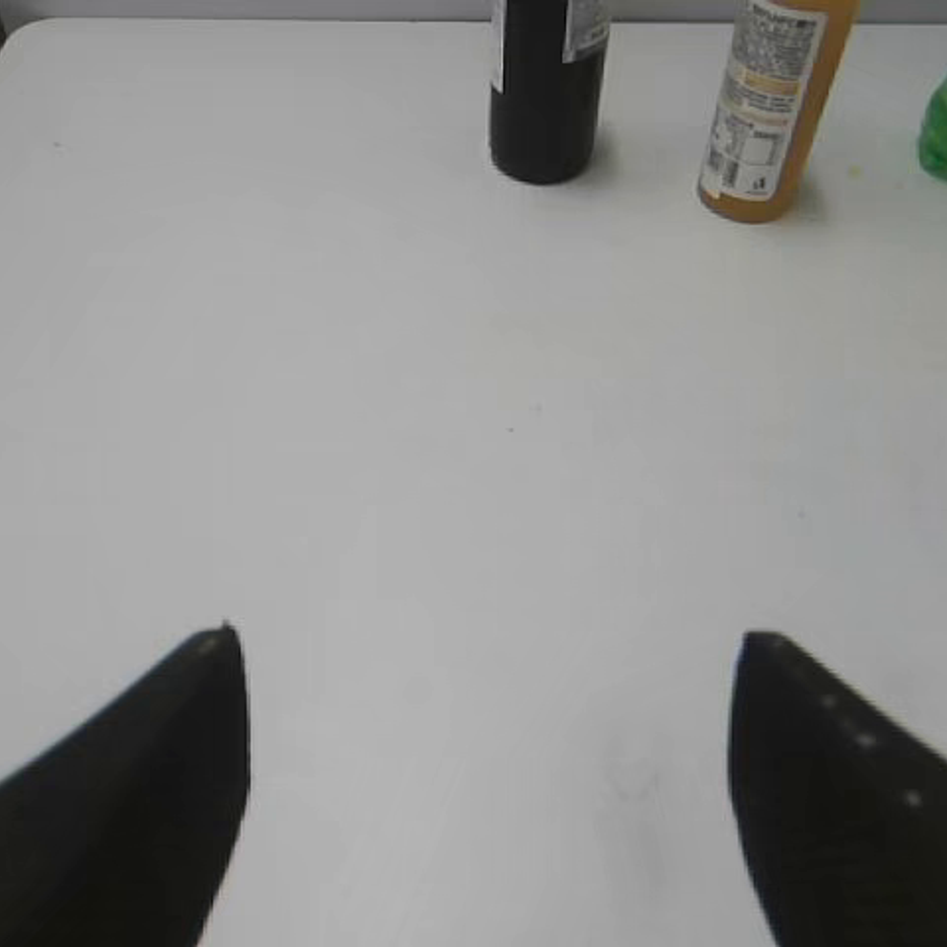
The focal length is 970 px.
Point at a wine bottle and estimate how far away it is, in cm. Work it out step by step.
Position in the image: (547, 83)
Edge pixels: (489, 89), (599, 93)
Apparent size = sqrt((599 - 489)**2 + (93 - 89)**2) = 110 px
Actual size ~ 5.9 cm
Depth = focal length * actual size / apparent size = 970 * 5.9 / 110 = 52.0 cm
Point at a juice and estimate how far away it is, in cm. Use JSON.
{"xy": [774, 99], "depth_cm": 47.3}
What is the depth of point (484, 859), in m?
0.319
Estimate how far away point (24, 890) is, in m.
0.067
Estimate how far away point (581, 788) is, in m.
0.334
